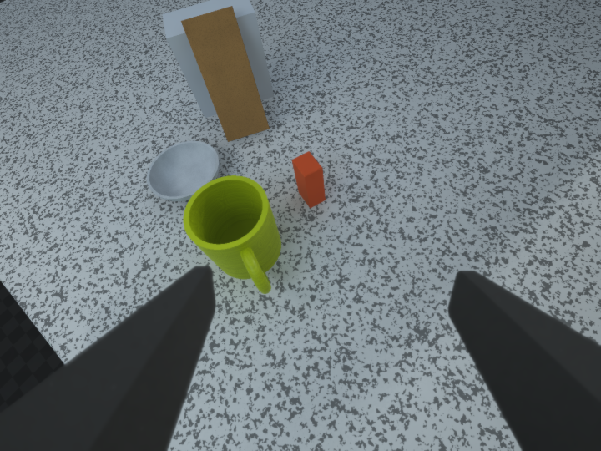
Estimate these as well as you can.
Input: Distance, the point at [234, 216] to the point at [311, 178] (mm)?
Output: About 88 mm.
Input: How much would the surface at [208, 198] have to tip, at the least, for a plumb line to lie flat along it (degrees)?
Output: About 1 deg.
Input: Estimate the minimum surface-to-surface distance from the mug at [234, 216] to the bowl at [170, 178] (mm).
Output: About 44 mm.
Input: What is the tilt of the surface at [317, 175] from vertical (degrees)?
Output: About 1 deg.
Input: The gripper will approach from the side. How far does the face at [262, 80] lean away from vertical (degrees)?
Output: About 0 deg.
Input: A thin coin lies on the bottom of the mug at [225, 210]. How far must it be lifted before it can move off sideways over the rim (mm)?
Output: About 66 mm.
